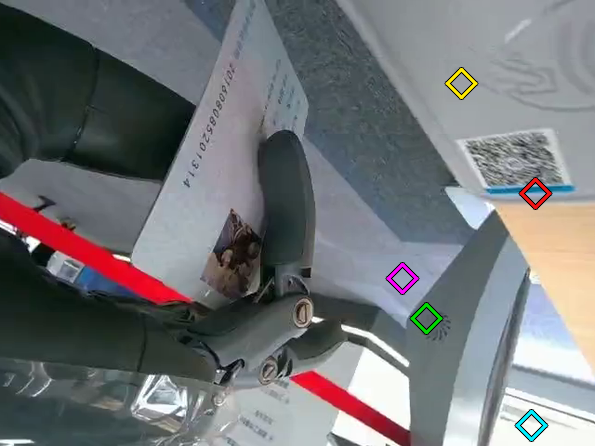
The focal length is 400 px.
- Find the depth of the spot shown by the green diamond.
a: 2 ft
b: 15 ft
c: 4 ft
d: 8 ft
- c
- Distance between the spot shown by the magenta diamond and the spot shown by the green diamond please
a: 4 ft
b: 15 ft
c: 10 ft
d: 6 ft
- a
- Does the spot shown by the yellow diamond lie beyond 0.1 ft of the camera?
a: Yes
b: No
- a
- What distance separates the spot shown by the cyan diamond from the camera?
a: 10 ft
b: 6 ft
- a
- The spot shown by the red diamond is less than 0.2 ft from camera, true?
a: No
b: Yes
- a
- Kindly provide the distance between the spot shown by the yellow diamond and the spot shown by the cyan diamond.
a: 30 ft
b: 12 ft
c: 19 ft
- b
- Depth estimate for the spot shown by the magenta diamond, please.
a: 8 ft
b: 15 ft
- a
